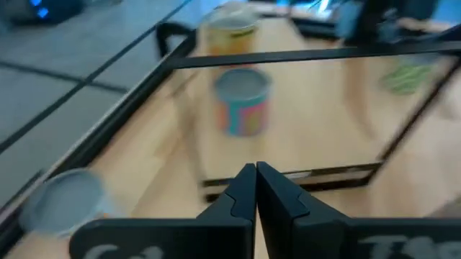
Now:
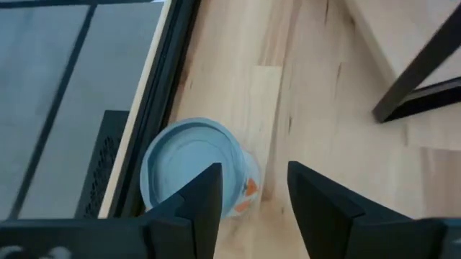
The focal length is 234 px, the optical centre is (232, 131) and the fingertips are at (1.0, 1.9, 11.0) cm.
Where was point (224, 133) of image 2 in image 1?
[97, 183]
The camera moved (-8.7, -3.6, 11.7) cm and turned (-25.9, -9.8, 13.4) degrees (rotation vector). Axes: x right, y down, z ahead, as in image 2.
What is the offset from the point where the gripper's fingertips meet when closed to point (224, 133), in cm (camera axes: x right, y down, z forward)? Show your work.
Same point in image 1: (97, 183)
Lens distortion: small
Corrected for the turn = (97, 183) rotated by (25.9, 9.8, -13.4) degrees = (150, 99)
Parallax in x = 150 - 224 = -74 px
Pixels from centre = 150 - 232 = -82 px
Depth = (focal length × move right - pixels from centre × move ahead) / parallax = (234 × (-8.7) - (-82) × 11.7) / (-74) = (-2035.8 - (-959.4)) / (-74) = -1076.4 / (-74) = 14.5 cm
Right of the camera = (x - centre x) × depth / focal length = (224 - 232) × 14.5 / 234 = -0.5 cm
Down from the camera = (y - centre y) × depth / focal length = (133 - 131) × 14.5 / 234 = 0.1 cm
From the fingertips = (right, down, depth) - fingertips = (-0.5, 0.1, 14.5) - (1.0, 1.9, 11.0) = (-1.5, -1.8, 3.5) cm
Between the fingers? no
